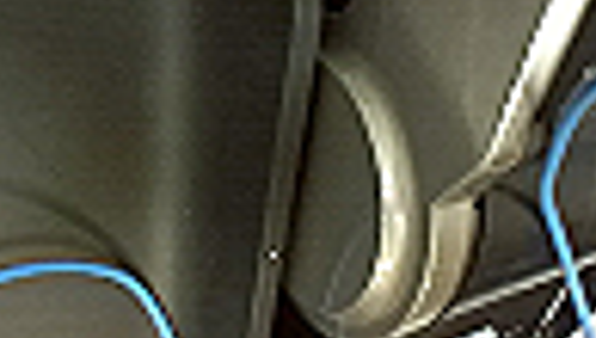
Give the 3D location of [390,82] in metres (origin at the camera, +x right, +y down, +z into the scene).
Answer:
(0.029, -0.027, 0.171)

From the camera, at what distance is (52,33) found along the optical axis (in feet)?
0.57

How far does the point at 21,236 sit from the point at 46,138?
3.7 centimetres

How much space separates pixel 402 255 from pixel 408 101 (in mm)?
48

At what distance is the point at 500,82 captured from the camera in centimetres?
14.4

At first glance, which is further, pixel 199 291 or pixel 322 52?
pixel 199 291

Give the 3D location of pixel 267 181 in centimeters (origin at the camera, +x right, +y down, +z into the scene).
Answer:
(-1.1, 0.4, 19.7)

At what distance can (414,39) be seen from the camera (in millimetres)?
163

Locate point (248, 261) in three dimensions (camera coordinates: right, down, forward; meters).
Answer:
(-0.019, 0.036, 0.214)

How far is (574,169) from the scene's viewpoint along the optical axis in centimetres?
18.8

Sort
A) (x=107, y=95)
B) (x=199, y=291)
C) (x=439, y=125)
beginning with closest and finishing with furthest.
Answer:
1. (x=439, y=125)
2. (x=107, y=95)
3. (x=199, y=291)

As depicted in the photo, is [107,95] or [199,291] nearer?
[107,95]

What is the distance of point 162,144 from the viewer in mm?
206

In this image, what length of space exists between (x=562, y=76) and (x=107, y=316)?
185 mm

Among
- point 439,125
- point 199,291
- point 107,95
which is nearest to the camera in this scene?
point 439,125

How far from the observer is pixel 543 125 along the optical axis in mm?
149

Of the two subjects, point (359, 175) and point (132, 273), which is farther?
point (132, 273)

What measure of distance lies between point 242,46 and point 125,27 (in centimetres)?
4.0

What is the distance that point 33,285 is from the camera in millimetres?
200

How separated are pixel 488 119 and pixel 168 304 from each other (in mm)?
154

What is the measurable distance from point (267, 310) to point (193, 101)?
0.294ft

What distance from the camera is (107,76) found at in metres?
0.19

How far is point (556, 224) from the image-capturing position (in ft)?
0.60
